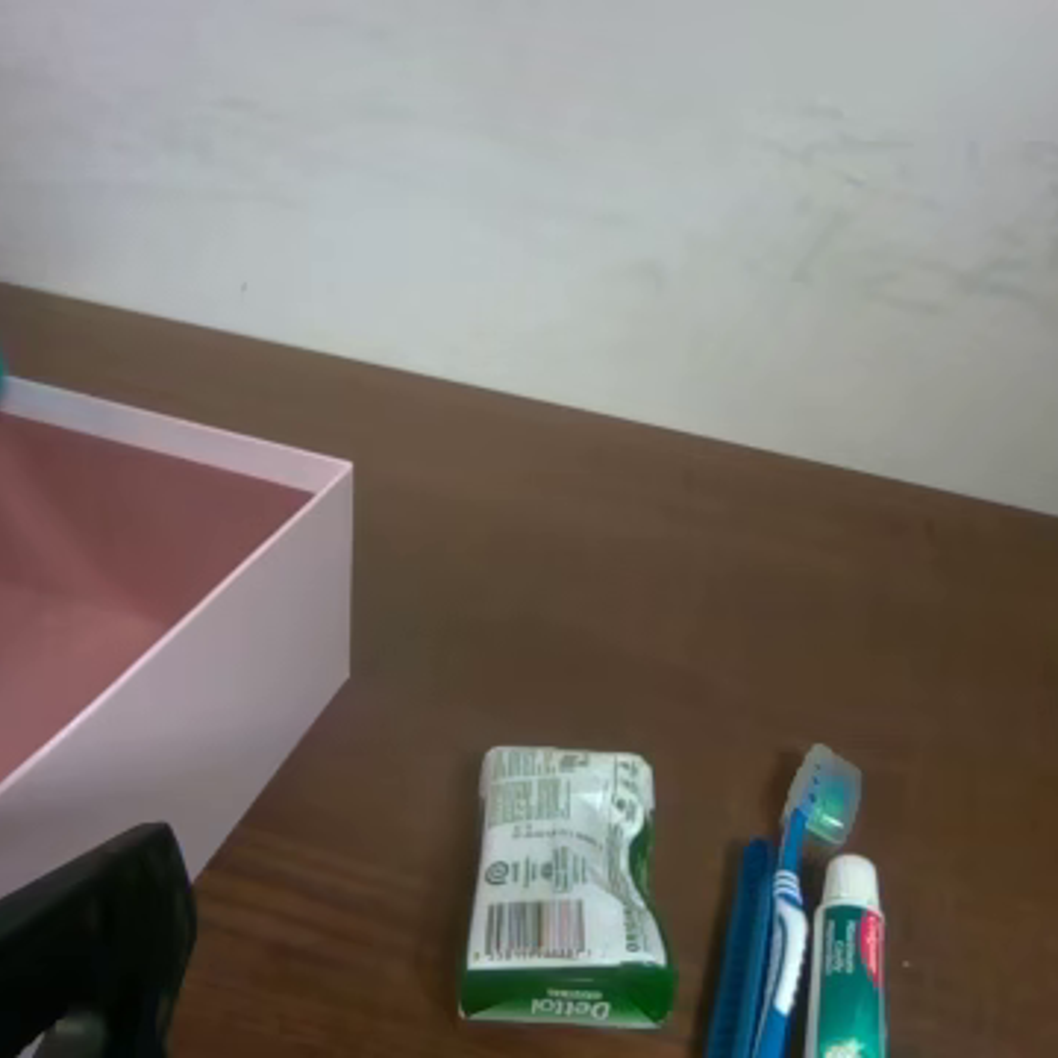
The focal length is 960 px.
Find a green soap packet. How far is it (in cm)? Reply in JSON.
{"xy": [568, 965], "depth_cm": 24.1}
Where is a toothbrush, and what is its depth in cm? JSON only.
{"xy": [827, 783], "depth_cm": 34.3}
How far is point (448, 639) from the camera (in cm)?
39.9
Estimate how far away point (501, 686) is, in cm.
38.1
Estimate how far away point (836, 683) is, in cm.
42.4
